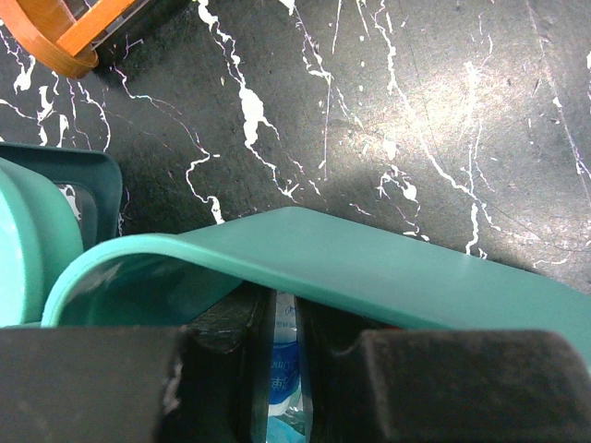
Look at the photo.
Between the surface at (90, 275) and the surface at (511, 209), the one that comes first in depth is the surface at (90, 275).
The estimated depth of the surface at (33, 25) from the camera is 152 mm.
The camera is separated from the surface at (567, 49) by 146 mm.
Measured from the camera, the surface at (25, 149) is 135 mm away.
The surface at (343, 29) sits 164 mm from the camera.
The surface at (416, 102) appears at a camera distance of 161 mm.
